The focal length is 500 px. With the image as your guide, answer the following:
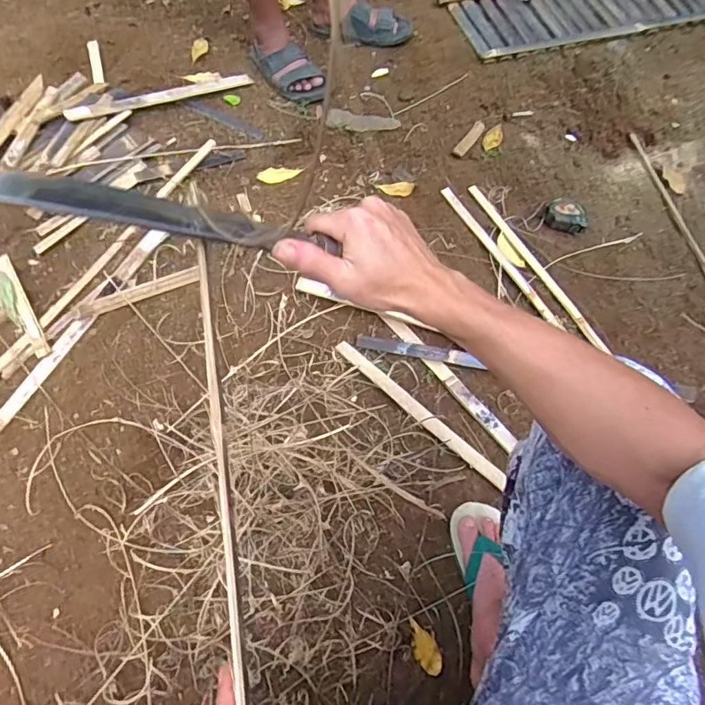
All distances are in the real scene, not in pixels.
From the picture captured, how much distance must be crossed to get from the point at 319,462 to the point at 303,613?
0.22 metres

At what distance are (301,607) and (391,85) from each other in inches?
50.02

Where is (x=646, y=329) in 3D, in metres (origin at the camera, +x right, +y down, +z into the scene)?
(0.567, -0.044, 0.963)

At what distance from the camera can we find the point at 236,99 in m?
1.28

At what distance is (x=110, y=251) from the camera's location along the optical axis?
3.228ft

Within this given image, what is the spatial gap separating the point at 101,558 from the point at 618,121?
59.91 inches

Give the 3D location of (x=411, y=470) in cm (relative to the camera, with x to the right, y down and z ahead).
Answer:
(9.9, 19.6, 83.3)

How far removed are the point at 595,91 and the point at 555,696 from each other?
57.78 inches

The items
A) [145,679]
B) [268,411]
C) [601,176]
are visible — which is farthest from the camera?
[601,176]

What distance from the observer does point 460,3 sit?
1.55m

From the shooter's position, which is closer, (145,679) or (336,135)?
(145,679)

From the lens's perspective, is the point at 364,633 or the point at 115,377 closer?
the point at 364,633

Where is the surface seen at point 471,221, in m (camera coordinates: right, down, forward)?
(0.256, -0.282, 1.078)

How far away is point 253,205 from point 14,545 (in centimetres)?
75.2

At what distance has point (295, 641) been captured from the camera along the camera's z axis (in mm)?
710

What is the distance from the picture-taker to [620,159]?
122.5cm

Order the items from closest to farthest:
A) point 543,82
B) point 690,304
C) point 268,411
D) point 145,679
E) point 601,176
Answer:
1. point 145,679
2. point 268,411
3. point 690,304
4. point 601,176
5. point 543,82

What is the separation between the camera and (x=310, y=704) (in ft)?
2.20

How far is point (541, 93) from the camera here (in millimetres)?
1359

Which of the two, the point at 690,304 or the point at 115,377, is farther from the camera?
the point at 690,304

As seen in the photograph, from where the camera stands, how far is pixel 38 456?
84.7 centimetres

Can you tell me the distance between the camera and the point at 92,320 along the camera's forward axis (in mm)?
924

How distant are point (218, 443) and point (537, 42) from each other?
162.3 centimetres
